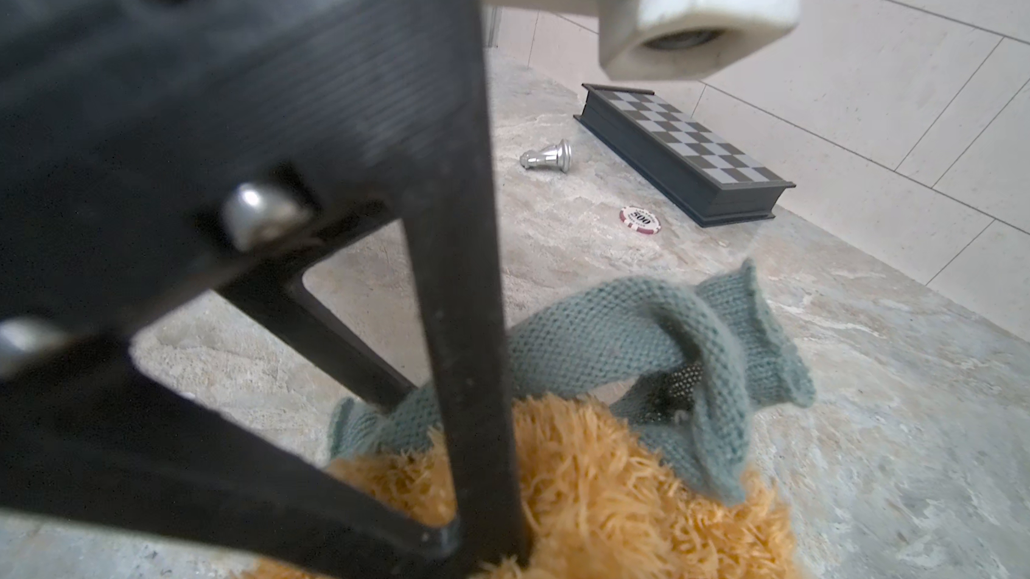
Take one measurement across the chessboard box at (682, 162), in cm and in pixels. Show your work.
True size: about 25.7 cm
Endpoints: (586, 99), (767, 218)
Size in pixels = sqrt((767 - 586)^2 + (218 - 99)^2) = 217 px
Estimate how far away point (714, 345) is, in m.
0.10
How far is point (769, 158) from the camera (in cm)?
52.5
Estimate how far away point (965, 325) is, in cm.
39.6
